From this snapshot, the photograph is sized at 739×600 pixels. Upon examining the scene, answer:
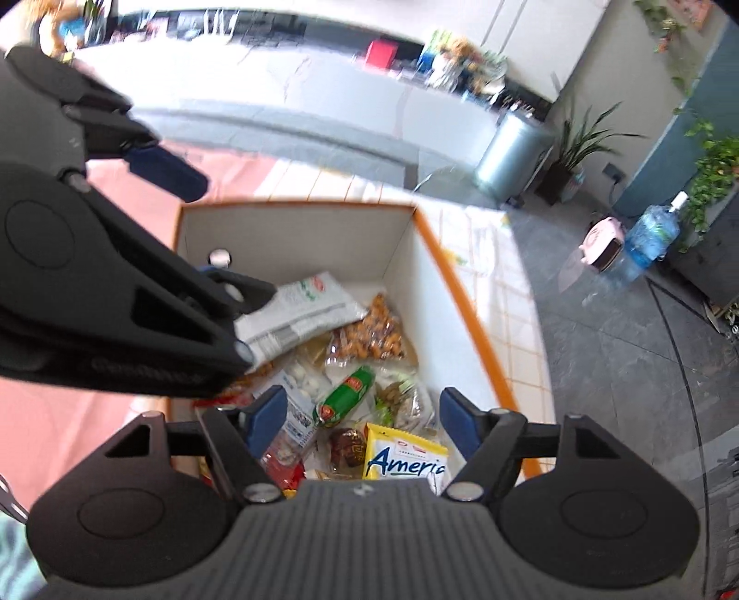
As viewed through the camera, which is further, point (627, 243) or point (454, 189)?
point (627, 243)

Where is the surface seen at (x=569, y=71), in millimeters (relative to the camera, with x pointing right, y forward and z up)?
(1063, 1242, 1247)

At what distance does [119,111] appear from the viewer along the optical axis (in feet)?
0.316

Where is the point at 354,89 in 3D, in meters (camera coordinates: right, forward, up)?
(-0.052, 1.363, 1.020)

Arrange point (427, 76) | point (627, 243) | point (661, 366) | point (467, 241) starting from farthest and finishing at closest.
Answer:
point (627, 243)
point (427, 76)
point (661, 366)
point (467, 241)

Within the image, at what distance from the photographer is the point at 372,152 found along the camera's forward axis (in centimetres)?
140.0

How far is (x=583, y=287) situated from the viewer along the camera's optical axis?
4.211ft

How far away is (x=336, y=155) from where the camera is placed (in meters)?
1.317

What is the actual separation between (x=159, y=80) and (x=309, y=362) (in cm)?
191.9

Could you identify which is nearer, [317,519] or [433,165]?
[317,519]

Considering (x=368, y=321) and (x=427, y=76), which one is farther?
(x=427, y=76)

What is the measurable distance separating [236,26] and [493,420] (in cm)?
202.6

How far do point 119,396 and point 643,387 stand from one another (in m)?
1.580

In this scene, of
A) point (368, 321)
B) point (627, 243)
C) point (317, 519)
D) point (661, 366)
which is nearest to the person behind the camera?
point (317, 519)

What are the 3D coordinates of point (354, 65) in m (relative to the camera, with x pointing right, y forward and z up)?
(-0.047, 1.287, 1.111)

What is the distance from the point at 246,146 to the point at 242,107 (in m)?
0.389

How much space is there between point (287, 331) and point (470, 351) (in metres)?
0.143

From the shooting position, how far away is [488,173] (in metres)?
1.441

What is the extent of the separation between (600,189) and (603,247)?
80.8cm

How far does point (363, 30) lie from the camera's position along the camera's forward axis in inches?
52.39

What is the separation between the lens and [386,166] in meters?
1.359

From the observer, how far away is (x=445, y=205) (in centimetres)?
53.2

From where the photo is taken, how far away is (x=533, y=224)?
4.767 ft
